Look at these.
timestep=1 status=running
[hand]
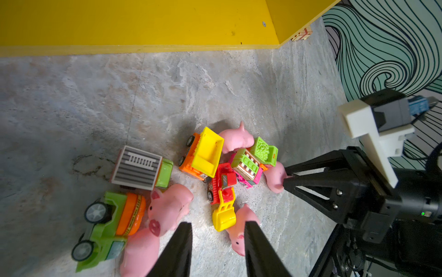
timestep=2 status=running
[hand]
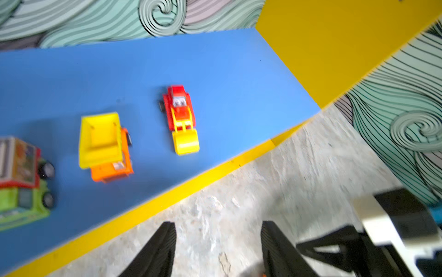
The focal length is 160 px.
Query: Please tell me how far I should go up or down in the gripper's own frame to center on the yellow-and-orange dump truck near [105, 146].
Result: up by 30 mm
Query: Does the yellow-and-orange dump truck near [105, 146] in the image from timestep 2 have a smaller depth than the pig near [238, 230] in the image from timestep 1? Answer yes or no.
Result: yes
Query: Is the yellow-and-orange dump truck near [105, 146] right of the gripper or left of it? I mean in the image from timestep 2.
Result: left
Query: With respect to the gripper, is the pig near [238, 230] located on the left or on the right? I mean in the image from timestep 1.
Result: right
